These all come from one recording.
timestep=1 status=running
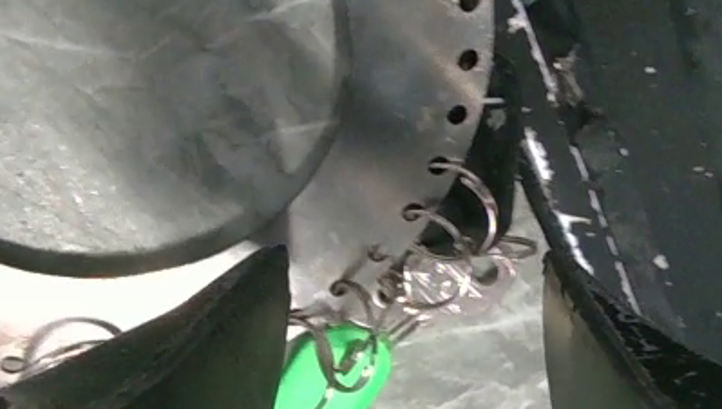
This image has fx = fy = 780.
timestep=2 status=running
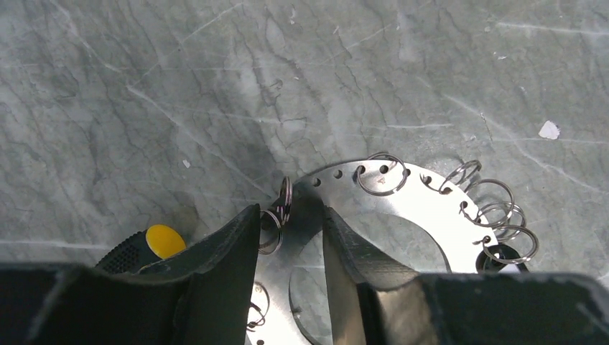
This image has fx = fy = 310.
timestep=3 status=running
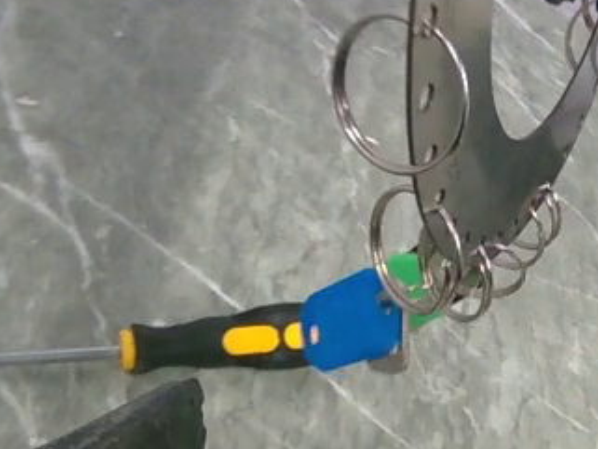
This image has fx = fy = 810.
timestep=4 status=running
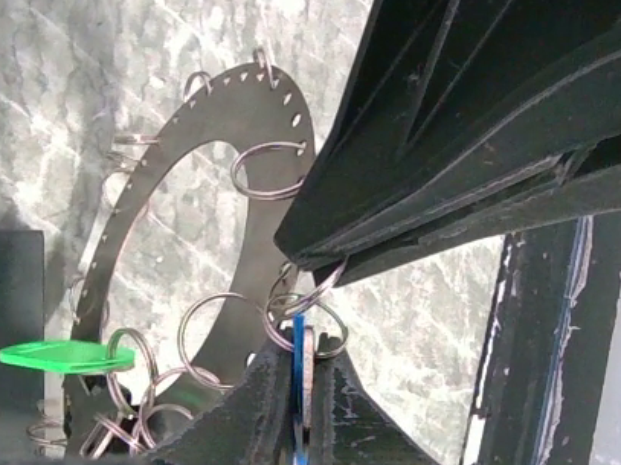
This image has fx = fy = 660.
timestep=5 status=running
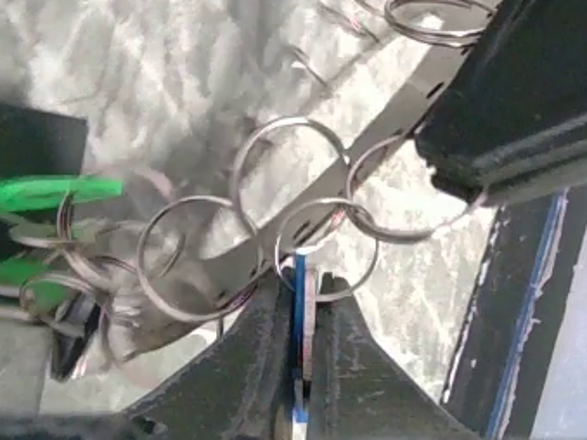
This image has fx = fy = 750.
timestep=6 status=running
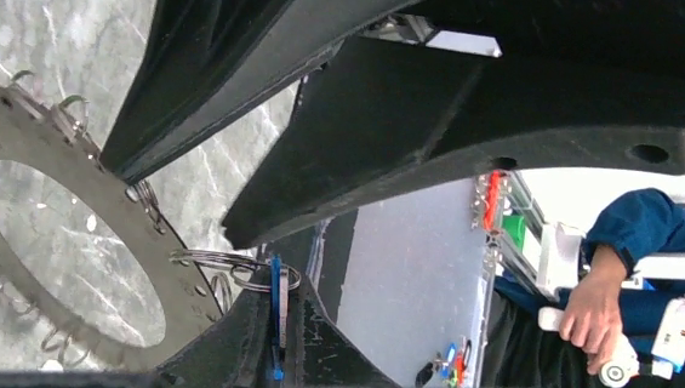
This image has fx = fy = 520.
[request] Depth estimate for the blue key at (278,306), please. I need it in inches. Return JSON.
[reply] {"value_in": 4.4}
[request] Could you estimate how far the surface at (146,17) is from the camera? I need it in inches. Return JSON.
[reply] {"value_in": 11.9}
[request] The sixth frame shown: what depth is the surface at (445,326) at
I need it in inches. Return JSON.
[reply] {"value_in": 27.5}
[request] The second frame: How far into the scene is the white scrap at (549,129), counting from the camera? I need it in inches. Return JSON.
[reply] {"value_in": 6.0}
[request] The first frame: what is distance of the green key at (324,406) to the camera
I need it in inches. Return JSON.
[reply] {"value_in": 7.4}
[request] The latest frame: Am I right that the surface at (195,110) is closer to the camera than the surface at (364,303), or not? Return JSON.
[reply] {"value": true}
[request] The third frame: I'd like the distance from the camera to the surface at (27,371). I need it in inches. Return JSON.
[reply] {"value_in": 13.8}
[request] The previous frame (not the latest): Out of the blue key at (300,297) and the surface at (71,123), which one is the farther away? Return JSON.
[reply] {"value": "surface at (71,123)"}
